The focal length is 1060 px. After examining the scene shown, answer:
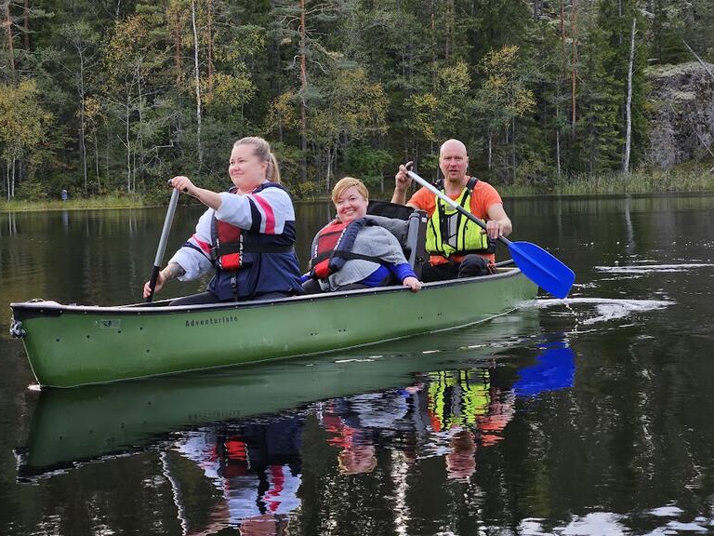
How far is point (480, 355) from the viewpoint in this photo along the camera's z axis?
26.1 feet

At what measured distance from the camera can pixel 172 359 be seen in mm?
7140

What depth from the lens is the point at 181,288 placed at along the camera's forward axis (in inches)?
496

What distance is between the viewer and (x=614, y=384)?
6.59 m

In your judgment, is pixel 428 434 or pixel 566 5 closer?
pixel 428 434

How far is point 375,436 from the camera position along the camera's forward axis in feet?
17.8

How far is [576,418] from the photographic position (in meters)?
5.72

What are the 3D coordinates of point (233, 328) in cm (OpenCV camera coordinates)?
(-85, 42, 732)

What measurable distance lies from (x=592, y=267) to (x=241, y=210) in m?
8.00

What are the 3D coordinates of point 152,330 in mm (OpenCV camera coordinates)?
(-1336, 409, 6926)

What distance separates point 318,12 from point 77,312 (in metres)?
42.4

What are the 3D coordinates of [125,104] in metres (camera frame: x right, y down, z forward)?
(-8.85, -6.25, 40.71)

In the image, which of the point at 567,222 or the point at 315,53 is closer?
the point at 567,222

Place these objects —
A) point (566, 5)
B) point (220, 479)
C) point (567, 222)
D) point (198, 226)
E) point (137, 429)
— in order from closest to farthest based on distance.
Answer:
point (220, 479) < point (137, 429) < point (198, 226) < point (567, 222) < point (566, 5)

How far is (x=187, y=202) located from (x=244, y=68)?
5.61 meters

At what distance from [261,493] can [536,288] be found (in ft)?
21.6

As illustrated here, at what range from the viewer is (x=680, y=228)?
20.2 m

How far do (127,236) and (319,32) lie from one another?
26.8 metres

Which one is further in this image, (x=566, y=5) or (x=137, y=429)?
(x=566, y=5)

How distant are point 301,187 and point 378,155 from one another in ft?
13.4

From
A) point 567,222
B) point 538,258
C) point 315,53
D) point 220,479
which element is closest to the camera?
point 220,479

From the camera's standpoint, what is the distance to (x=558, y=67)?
157ft

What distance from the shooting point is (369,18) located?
44873 mm
